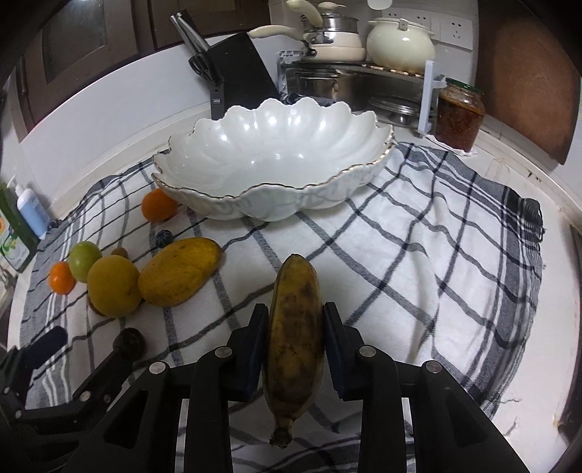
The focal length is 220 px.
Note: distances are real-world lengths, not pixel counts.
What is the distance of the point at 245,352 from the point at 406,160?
0.327 m

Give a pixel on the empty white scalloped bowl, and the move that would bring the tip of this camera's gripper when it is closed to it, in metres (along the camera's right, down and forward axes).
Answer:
(255, 204), offset (-0.029, -0.069, 0.025)

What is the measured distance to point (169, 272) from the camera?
5.86 inches

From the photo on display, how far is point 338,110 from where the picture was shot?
0.294 meters

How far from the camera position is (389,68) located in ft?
1.021

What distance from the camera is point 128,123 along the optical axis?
0.363 meters

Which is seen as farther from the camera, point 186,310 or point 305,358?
point 186,310

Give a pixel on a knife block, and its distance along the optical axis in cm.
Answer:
[236,80], 37.6 cm

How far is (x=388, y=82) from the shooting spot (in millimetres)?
438

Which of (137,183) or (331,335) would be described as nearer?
(331,335)

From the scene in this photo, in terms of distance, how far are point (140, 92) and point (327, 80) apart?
1.462 feet

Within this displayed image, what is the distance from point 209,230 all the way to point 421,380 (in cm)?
22.1

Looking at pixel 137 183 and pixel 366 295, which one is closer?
pixel 366 295

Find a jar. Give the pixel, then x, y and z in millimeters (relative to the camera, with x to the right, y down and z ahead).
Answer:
(459, 115), at (308, -251, 275)

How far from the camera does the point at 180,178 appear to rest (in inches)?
9.35

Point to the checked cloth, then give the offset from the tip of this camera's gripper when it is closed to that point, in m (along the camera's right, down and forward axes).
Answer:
(418, 255), offset (0.106, -0.032, 0.043)

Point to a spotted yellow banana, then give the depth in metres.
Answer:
(295, 328), 0.094 metres

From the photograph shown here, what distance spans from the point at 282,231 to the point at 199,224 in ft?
0.312

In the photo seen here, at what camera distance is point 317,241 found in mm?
201

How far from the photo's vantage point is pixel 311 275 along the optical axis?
0.402ft

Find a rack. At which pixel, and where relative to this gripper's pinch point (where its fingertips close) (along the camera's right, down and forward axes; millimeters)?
(388, 70), offset (186, -394, 179)

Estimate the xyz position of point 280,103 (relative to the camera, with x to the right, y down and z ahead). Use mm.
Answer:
(-22, -248, 322)

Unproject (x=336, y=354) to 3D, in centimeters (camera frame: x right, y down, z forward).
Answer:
(1.6, 3.9, 7.6)
